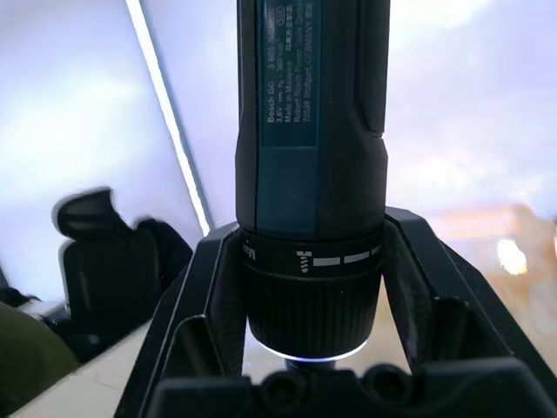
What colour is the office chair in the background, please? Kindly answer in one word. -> Black
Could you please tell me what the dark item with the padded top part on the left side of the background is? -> It is an office chair with a headrest.
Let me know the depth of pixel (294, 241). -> 3.0 inches
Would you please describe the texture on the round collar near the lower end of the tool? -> Fine vertical ridges
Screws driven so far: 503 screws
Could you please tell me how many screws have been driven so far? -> 503 screws
